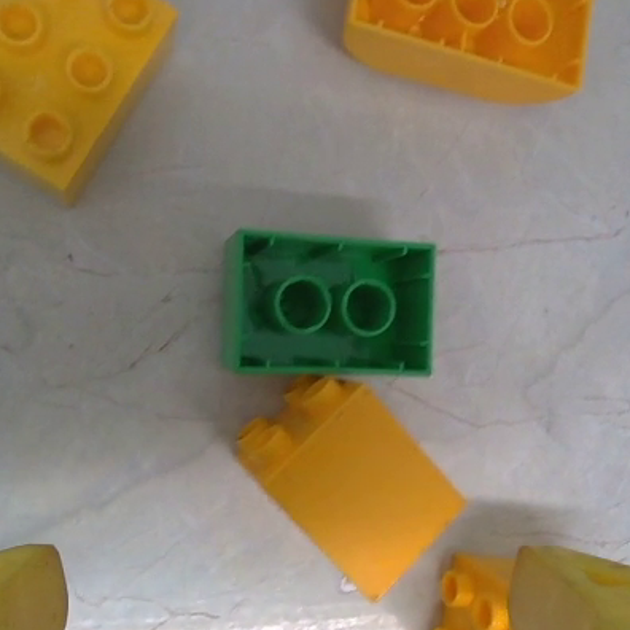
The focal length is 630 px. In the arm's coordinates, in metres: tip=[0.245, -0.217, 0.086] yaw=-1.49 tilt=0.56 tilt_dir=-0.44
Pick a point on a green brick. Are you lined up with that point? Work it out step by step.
Green brick: at (333, 303)
Where the gripper would land: (207, 489)
Error right in the image ≈ 0.026 m
Error up in the image ≈ 0.046 m
Image right, in the arm's axes = (cos(yaw), sin(yaw)) = (cos(-1.49), sin(-1.49)) = (0.081, -0.997)
Image up, in the arm's axes = (-sin(yaw), cos(yaw)) = (0.997, 0.081)
Move = error right × image right + error up × image up = 0.026 × (0.081, -0.997) + 0.046 × (0.997, 0.081) = (0.048, -0.022) m
New position = tip + move = (0.245, -0.217) + (0.048, -0.022) = (0.293, -0.239) m
Distance to move = √(0.048² + (-0.022)²) = 0.053 m
Lined up (within 0.02 m)? 0.053 ≥ 0.02, so no
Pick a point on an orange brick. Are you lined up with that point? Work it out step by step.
Orange brick: at (349, 484)
Where the gripper would land: (207, 489)
Error right in the image ≈ 0.025 m
Error up in the image ≈ 0.006 m
Image right, in the arm's axes = (cos(yaw), sin(yaw)) = (cos(-1.49), sin(-1.49)) = (0.081, -0.997)
Image up, in the arm's axes = (-sin(yaw), cos(yaw)) = (0.997, 0.081)
Move = error right × image right + error up × image up = 0.025 × (0.081, -0.997) + 0.006 × (0.997, 0.081) = (0.008, -0.024) m
New position = tip + move = (0.245, -0.217) + (0.008, -0.024) = (0.253, -0.241) m
Distance to move = √(0.008² + (-0.024)²) = 0.025 m
Lined up (within 0.02 m)? 0.025 ≥ 0.02, so no
